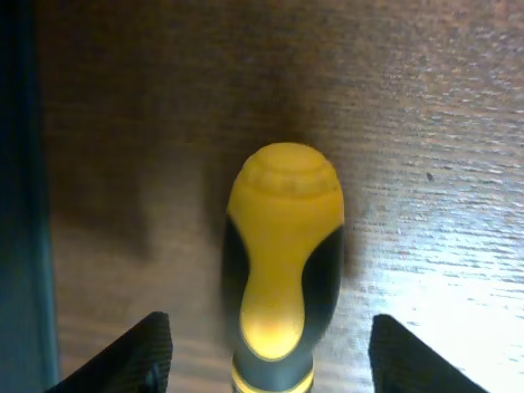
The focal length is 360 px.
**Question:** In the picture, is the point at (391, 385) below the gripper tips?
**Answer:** Yes

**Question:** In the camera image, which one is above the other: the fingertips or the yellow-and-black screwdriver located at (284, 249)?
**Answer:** The yellow-and-black screwdriver located at (284, 249)

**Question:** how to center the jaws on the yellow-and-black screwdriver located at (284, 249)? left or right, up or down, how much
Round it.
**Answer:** 0 centimetres to the right and 3 centimetres up

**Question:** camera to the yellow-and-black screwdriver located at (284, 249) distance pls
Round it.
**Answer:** Around 7 centimetres

